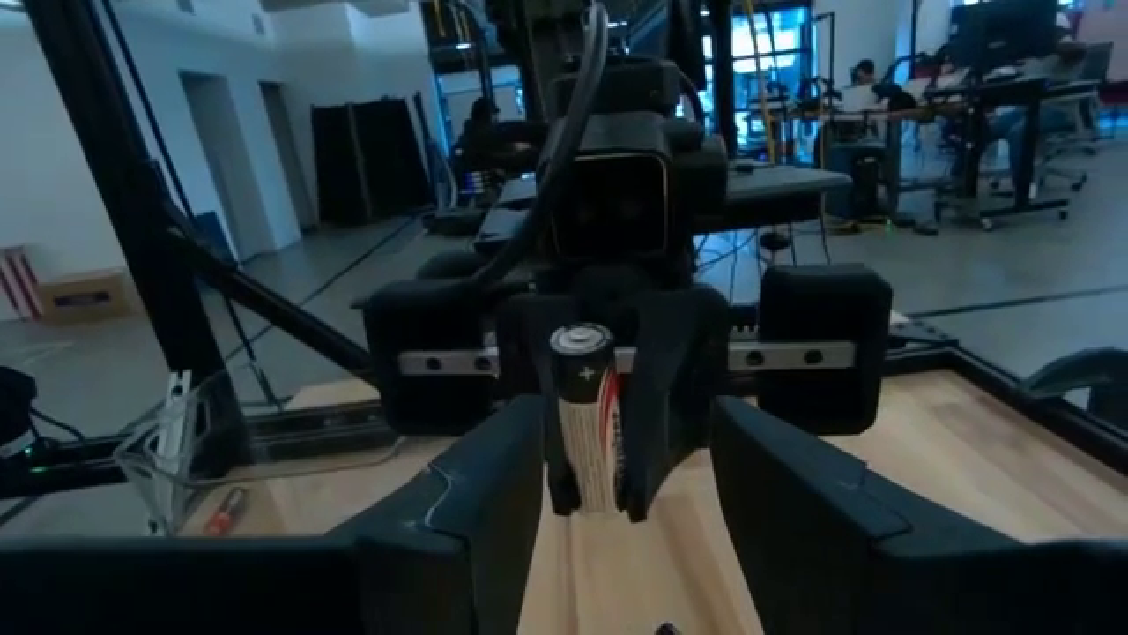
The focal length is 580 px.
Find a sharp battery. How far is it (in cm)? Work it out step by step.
Pixel: (586, 376)
Edge pixels: (561, 422), (619, 414)
Apparent span = √((619 − 561)² + (422 − 414)²) = 59 px
Physical span ≈ 1.3 cm
Distance = focal length × physical span / apparent span = 580 × 1.3 / 59 = 12.8 cm
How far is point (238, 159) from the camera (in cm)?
524.6
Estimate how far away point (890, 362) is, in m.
0.56
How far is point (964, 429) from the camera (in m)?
0.47
